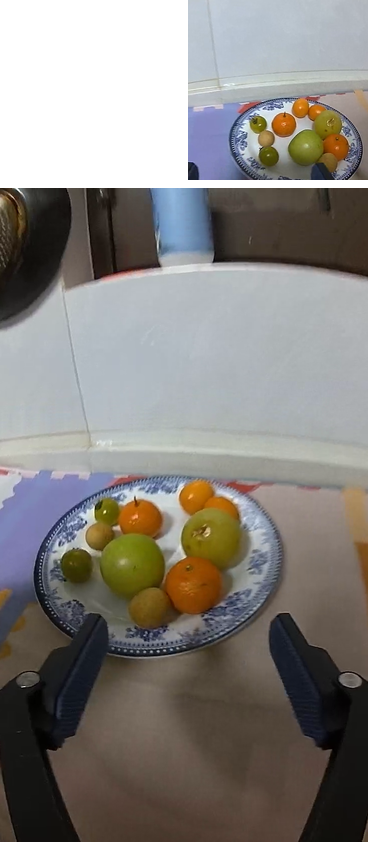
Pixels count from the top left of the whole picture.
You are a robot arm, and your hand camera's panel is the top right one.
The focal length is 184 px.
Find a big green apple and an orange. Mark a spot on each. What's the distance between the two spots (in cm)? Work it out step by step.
Big green apple: at (304, 147), depth ≈ 23.6 cm
Orange: at (283, 124), depth ≈ 29.4 cm
Gap in the image plane ≈ 3.6 cm
Depth gap = 29.4 - 23.6 = 5.8 cm
Straight-line distance = √(gap in the image plane² + depth gap²) = √(3.6² + 5.8²) = 6.8 cm
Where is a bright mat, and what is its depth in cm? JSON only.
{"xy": [203, 140], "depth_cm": 31.1}
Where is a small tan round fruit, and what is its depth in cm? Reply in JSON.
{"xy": [266, 138], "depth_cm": 27.8}
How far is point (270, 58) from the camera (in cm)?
35.4
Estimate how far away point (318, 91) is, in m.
0.394
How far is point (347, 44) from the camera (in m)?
0.348
